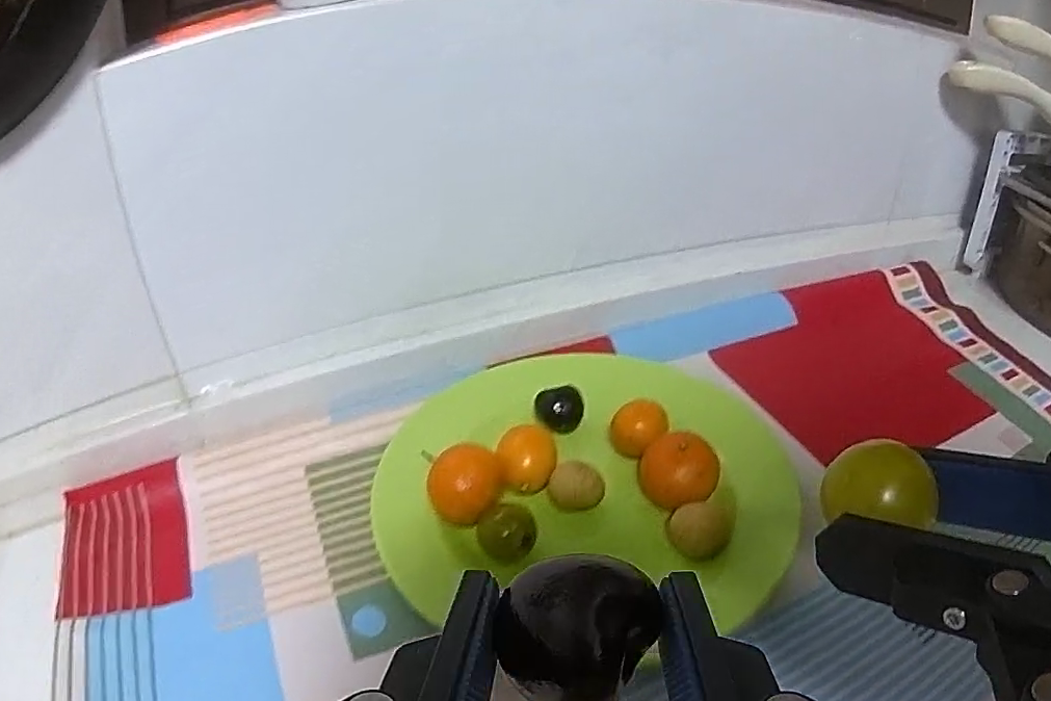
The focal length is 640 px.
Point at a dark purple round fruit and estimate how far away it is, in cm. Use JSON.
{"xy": [578, 634], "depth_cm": 10.0}
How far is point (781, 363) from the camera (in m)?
0.435
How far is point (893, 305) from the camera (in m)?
0.502
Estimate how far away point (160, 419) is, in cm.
32.0
